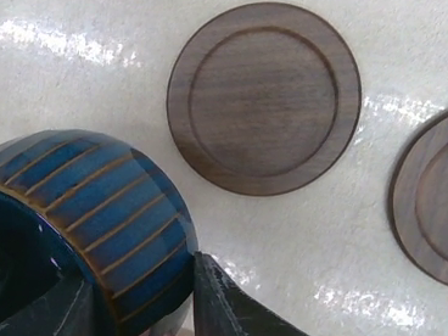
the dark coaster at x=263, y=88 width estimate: 3 in
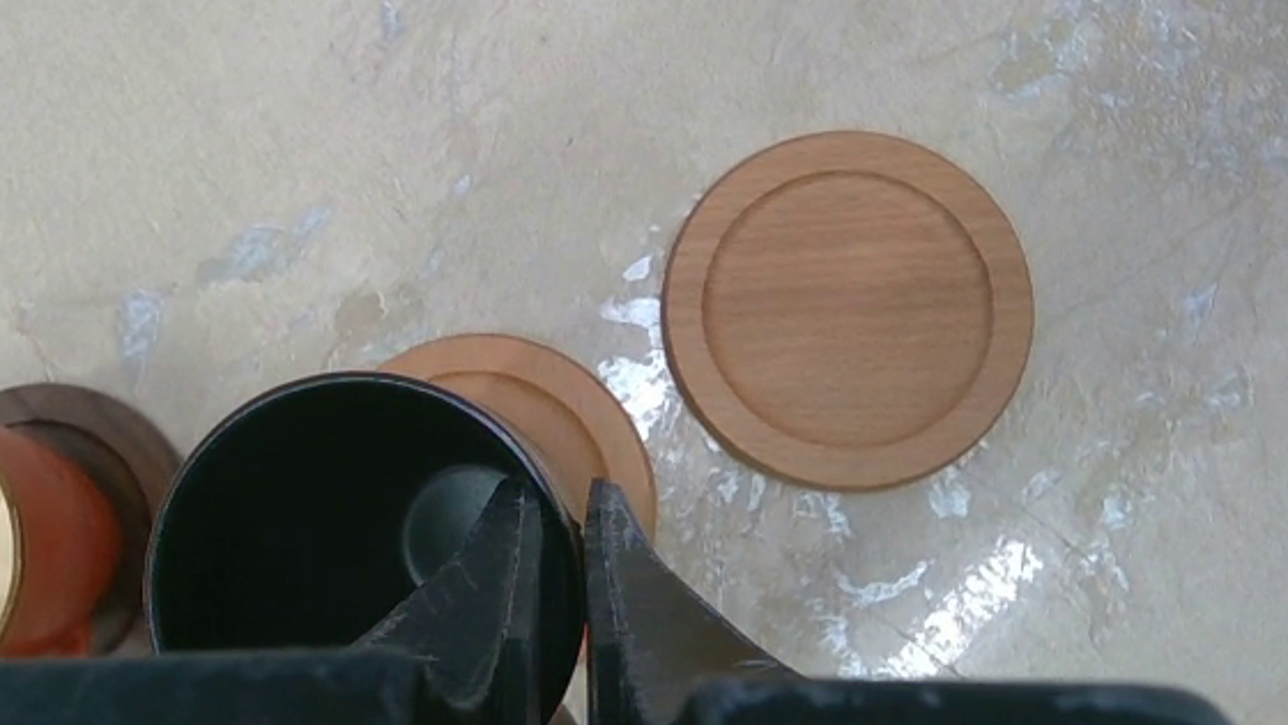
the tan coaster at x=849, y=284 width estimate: 4 in
